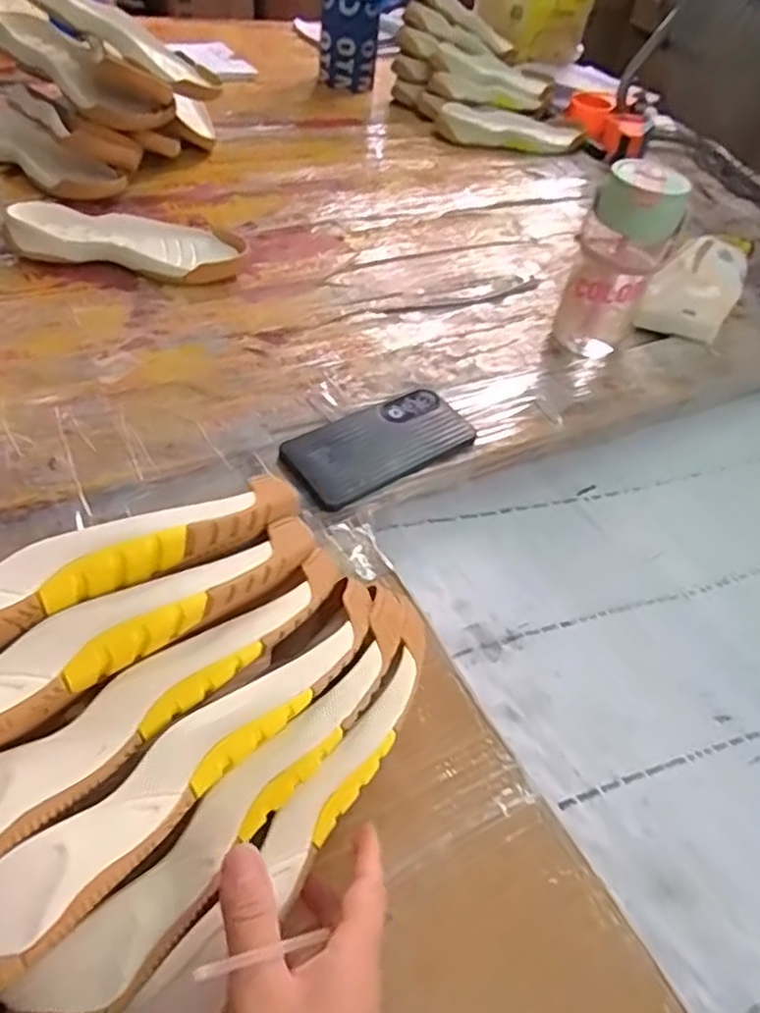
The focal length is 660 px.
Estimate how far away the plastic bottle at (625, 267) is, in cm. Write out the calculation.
Edge pixels: (659, 163), (578, 355)
Real size across the line of sight ≈ 21.9 cm
Size in pixels = sqrt((659 - 578)^2 + (355 - 163)^2) = 208 px
Distance = focal length * real size / size in pixels = 660 * 21.9 / 208 = 69.5 cm
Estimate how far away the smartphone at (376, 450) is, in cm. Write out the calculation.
Edge pixels: (297, 483), (451, 408)
Real size across the line of sight ≈ 14.8 cm
Size in pixels = sqrt((451 - 297)^2 + (483 - 408)^2) = 171 px
Distance = focal length * real size / size in pixels = 660 * 14.8 / 171 = 57.1 cm
